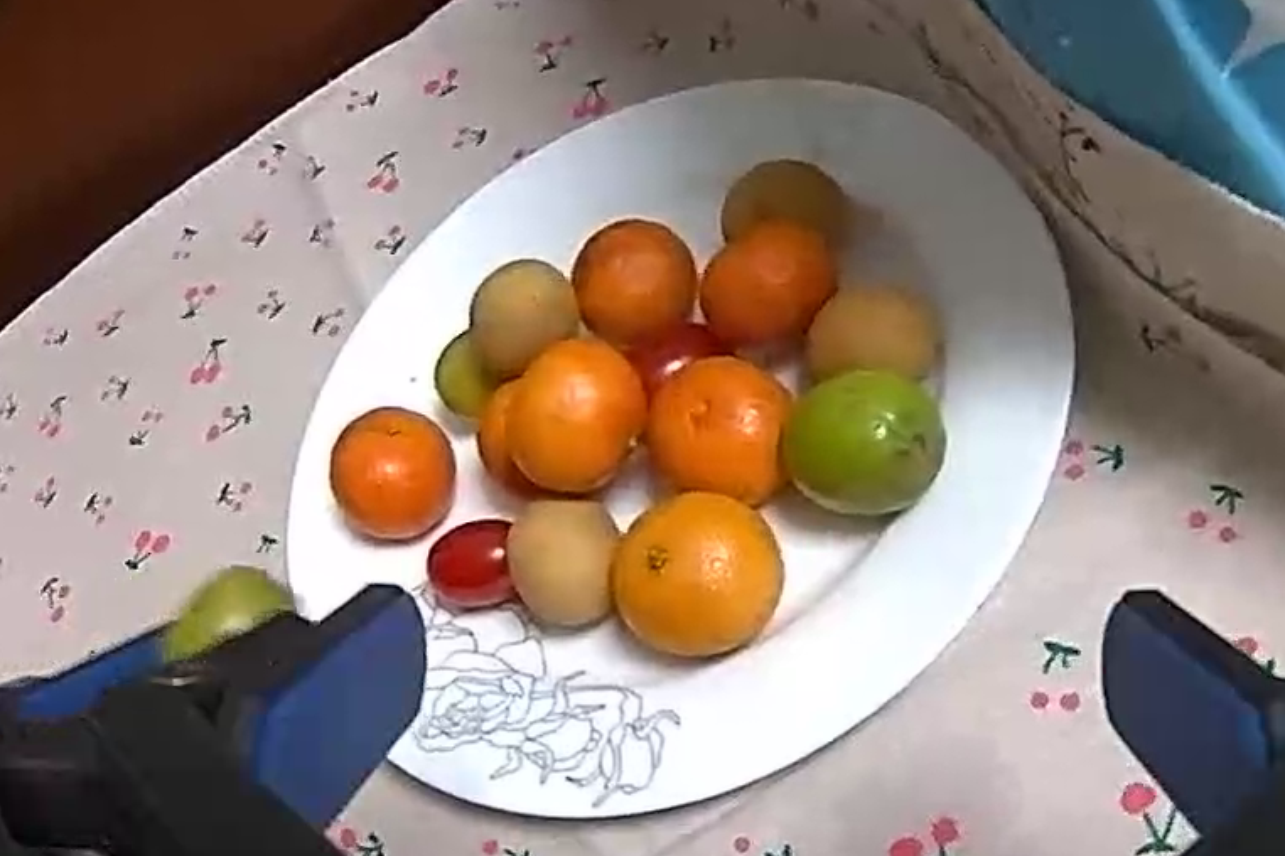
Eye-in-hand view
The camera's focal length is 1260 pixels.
Query: Which is nearer the left edge of the frame, the red cherry tomato seen at column 464, row 565 or the orange seen at column 698, row 573?
Result: the red cherry tomato
Query: After turning this image a quarter turn clockwise, is the orange seen at column 698, row 573 above or below the red cherry tomato seen at column 464, row 565?
Result: below
